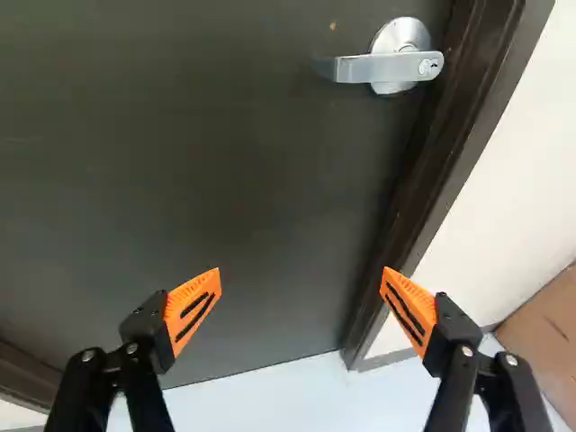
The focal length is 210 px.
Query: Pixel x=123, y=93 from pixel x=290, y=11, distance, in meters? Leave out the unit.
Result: 0.215
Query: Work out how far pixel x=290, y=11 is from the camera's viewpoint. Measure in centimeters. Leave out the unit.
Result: 23.5
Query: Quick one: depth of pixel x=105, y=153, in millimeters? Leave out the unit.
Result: 287
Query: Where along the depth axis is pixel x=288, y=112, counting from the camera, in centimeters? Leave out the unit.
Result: 30.2
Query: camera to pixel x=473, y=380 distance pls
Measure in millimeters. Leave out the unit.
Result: 91
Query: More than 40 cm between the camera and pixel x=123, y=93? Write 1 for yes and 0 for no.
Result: 0
